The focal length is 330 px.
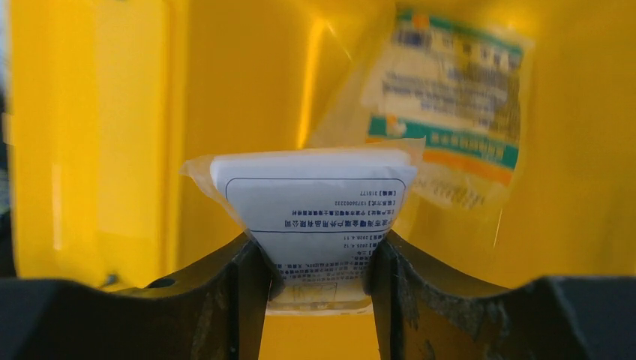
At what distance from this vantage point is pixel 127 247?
0.185m

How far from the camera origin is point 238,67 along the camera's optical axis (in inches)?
6.25

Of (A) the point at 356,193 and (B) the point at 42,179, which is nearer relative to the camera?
(A) the point at 356,193

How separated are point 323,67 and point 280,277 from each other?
160 millimetres

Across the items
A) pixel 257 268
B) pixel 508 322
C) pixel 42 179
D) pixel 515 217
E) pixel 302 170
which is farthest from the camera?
pixel 42 179

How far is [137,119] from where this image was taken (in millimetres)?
168

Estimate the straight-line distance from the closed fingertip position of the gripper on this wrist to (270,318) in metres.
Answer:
0.092

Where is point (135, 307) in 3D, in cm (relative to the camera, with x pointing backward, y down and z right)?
(-4.4, 1.7, -2.5)

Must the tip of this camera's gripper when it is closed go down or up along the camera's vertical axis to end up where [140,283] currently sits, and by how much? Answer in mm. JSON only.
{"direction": "down", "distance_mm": 37}

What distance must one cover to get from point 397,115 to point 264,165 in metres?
0.115

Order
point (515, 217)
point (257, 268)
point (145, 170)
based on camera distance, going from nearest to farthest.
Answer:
point (257, 268)
point (145, 170)
point (515, 217)

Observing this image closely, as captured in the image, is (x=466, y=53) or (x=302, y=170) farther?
(x=466, y=53)

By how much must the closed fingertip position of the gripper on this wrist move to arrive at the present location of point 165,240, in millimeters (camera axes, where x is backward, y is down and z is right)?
(-1, 8, -71)

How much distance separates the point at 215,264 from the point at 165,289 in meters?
0.023

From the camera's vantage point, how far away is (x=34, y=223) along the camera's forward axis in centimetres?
22.3

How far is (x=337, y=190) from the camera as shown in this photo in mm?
89

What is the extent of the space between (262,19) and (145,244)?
0.135 metres

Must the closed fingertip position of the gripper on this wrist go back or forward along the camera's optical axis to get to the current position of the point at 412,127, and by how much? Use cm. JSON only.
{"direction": "forward", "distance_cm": 2.6}

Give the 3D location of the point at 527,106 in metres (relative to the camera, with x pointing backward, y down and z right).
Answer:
(-0.184, -0.044, 0.118)

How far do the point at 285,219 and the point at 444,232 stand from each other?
15.3 centimetres

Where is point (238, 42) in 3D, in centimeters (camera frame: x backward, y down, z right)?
(-15.4, -6.7, -3.9)

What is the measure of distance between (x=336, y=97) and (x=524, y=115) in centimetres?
11.0

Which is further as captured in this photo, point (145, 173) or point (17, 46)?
point (17, 46)

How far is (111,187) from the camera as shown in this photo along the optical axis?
19.1 centimetres

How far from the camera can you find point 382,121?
18.1 centimetres

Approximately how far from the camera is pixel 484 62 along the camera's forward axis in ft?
0.596

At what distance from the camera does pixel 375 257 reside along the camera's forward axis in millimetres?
110
